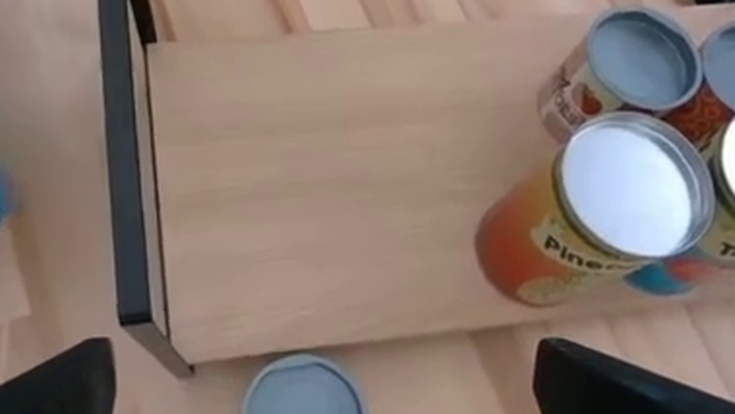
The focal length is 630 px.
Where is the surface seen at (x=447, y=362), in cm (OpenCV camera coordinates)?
(4.9, 9.7, 39.3)

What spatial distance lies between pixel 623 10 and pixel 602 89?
0.056m

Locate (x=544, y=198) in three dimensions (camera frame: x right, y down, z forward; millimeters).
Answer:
(80, -3, 302)

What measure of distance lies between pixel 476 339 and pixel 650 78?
0.179 meters

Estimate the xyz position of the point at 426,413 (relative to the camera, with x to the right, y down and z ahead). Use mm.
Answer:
(35, 125, 379)

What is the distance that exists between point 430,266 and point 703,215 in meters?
0.135

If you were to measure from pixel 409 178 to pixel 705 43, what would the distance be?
18.0 centimetres

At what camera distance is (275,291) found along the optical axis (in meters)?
0.343

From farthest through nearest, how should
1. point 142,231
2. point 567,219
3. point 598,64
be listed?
point 598,64
point 567,219
point 142,231

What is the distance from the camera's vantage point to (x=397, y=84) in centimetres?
40.8

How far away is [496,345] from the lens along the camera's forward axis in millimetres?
403

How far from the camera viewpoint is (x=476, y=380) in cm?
39.3

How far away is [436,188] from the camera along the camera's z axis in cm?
38.7

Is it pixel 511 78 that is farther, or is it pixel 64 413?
pixel 511 78

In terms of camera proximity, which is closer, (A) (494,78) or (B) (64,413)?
(B) (64,413)

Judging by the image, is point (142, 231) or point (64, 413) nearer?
point (64, 413)

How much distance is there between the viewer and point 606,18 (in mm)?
381

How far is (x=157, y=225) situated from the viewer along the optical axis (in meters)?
0.343

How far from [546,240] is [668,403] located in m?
0.229

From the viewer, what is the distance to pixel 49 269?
0.359m

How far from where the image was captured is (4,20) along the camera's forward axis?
41.2cm

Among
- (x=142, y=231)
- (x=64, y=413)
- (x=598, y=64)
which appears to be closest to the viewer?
(x=64, y=413)

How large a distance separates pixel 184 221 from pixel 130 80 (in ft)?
0.438
